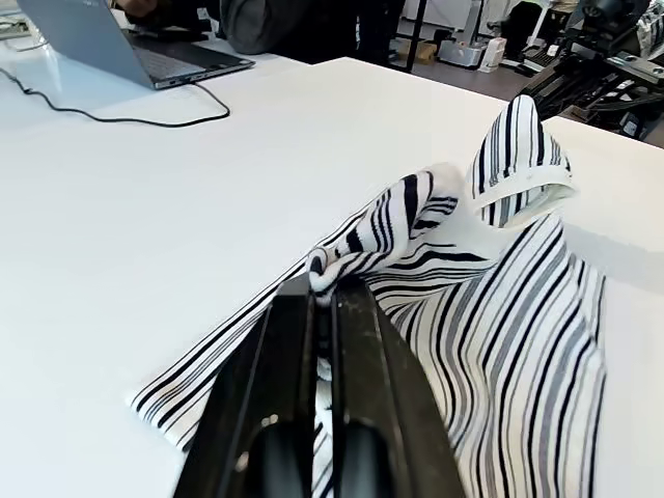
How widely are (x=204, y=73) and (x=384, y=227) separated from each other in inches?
30.09

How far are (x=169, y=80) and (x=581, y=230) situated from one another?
2.405 feet

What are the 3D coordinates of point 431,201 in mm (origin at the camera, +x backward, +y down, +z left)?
(-87, -18, -27)

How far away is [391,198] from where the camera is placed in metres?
0.082

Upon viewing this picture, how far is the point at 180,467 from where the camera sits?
181mm

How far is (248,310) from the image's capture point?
0.858 feet

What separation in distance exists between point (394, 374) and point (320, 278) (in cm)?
3.0

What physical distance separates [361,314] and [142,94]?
682 mm

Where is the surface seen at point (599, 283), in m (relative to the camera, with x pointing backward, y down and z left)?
(-0.309, 0.017, -0.261)

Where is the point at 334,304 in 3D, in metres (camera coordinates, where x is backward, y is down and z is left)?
(-0.073, 0.009, 0.000)

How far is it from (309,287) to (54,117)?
0.630 m

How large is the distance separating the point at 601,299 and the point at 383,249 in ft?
1.048

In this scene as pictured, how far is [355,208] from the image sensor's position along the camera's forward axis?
382 mm

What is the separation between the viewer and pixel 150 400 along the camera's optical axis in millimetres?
203

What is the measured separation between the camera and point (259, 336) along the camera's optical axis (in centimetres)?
6.5

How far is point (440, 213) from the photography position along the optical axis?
0.304 feet

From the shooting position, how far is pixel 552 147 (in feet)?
0.568

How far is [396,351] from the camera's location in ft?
0.206
